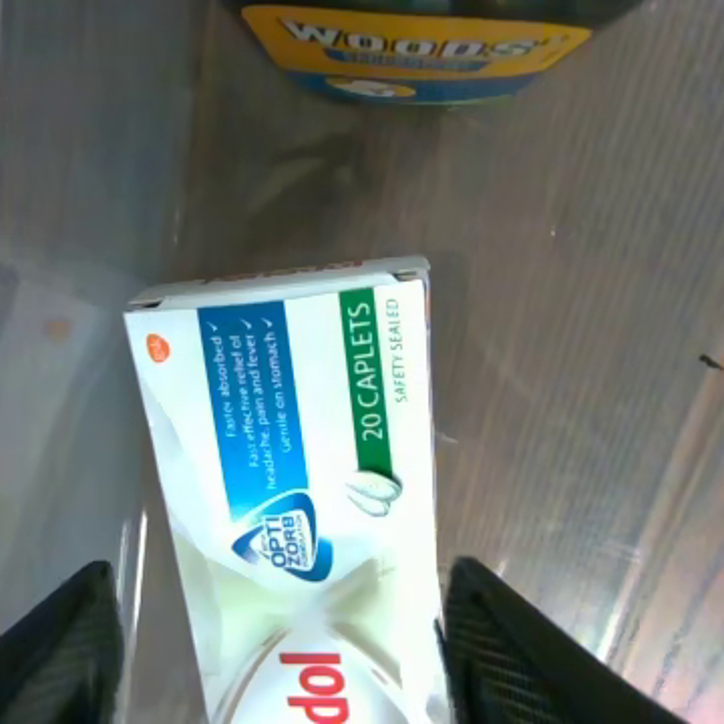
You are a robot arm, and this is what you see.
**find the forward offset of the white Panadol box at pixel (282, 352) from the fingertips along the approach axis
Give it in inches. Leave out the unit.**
1.0

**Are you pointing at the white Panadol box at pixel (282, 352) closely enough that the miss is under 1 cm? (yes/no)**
no

